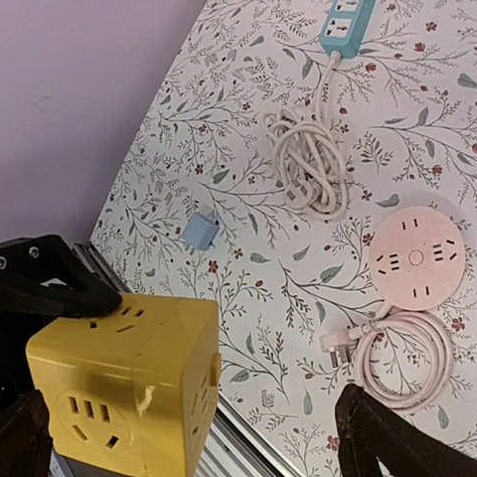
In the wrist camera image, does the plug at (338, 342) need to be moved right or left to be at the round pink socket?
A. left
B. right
B
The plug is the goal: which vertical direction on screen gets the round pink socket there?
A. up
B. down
B
